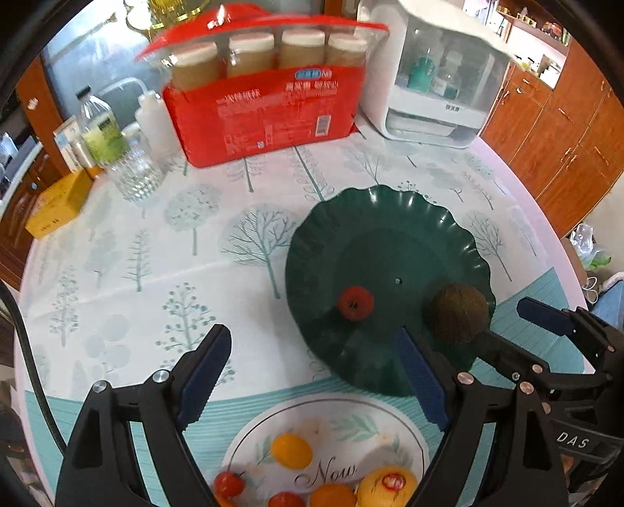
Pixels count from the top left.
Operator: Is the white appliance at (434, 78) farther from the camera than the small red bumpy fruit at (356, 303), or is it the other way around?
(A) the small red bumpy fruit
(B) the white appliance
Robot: B
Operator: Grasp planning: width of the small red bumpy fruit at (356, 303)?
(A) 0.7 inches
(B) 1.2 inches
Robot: B
